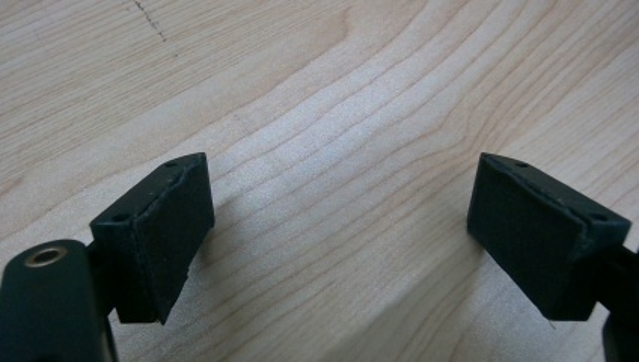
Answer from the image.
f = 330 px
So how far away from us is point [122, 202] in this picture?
6.9cm.

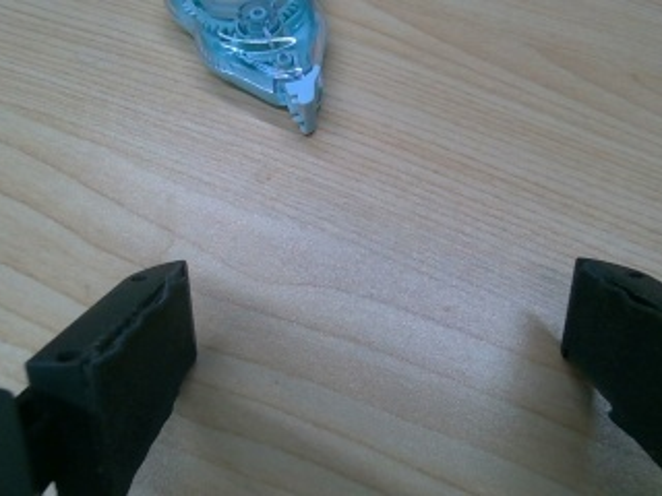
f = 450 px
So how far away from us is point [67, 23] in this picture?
16.2cm.

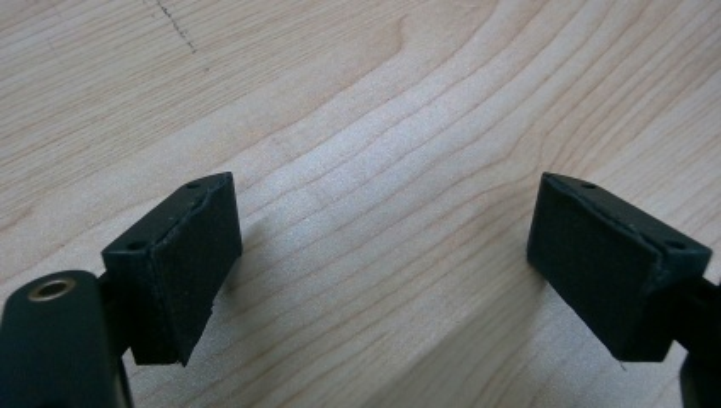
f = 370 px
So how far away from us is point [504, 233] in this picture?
10.7cm.

